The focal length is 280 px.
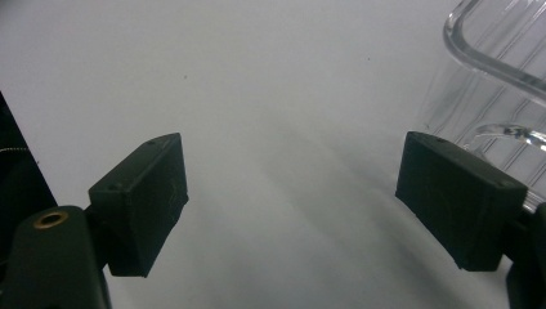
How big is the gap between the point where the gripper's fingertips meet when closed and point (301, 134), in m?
0.036

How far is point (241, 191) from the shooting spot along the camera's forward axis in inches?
5.62

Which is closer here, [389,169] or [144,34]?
[389,169]

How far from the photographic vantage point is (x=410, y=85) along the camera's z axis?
136 millimetres

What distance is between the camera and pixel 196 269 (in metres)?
0.136

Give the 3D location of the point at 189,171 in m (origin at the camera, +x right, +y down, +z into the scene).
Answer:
(-0.046, 0.010, 0.155)

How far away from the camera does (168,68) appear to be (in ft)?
0.614

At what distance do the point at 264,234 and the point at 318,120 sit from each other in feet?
0.206

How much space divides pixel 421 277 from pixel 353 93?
0.290ft

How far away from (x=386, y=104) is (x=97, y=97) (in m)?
0.191

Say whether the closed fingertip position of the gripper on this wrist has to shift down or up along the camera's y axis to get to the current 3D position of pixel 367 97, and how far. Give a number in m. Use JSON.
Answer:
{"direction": "up", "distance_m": 0.035}

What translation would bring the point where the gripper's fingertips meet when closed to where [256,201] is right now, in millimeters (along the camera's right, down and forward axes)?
(-17, 17, 26)

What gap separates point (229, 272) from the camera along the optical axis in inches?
5.15

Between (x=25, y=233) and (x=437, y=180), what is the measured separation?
10.5cm

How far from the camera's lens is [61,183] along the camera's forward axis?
0.179m

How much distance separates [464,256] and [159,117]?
0.545 ft

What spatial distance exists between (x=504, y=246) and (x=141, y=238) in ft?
0.292

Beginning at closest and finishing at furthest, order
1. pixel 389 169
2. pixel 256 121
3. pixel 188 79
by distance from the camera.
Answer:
1. pixel 389 169
2. pixel 256 121
3. pixel 188 79

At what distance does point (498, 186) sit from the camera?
63 millimetres

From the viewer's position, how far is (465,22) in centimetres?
13.9

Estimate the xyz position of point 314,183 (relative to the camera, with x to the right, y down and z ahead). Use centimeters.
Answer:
(2.0, 1.4, 13.3)

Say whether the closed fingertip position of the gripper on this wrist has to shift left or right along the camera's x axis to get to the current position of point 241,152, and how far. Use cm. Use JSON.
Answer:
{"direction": "left", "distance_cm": 2.5}

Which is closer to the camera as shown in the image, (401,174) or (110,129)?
(401,174)

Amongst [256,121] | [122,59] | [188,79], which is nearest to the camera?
[256,121]

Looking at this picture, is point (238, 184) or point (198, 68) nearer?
point (238, 184)

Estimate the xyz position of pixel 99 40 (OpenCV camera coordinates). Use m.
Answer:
(-0.136, -0.090, 0.219)

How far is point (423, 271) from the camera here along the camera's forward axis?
0.109 meters
